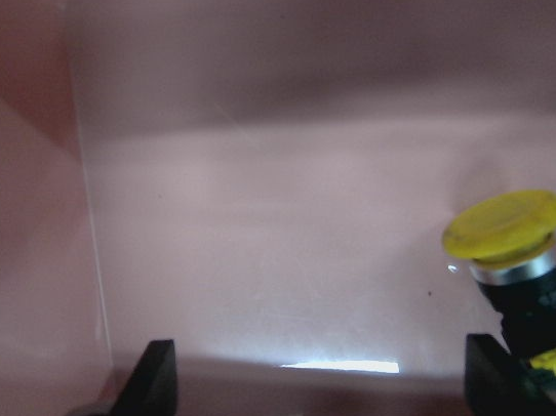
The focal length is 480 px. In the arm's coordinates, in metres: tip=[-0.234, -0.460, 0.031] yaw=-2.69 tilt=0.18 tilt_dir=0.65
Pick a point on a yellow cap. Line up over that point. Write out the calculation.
Yellow cap: at (509, 225)
Where the gripper would land: (325, 310)
Gap right in the image ≈ 0.058 m
Gap up in the image ≈ 0.044 m
Image right, in the arm's axes = (cos(yaw), sin(yaw)) = (cos(-2.69), sin(-2.69)) = (-0.900, -0.436)
Image up, in the arm's axes = (-sin(yaw), cos(yaw)) = (0.436, -0.900)
Move = gap right × image right + gap up × image up = 0.058 × (-0.900, -0.436) + 0.044 × (0.436, -0.900) = (-0.033, -0.065) m
Target = tip + move = (-0.234, -0.460) + (-0.033, -0.065) = (-0.267, -0.525) m
Length of the move = √((-0.033)² + (-0.065)²) = 0.073 m
Lined up before the move (within 0.02 m)? 0.073 ≥ 0.02, so no
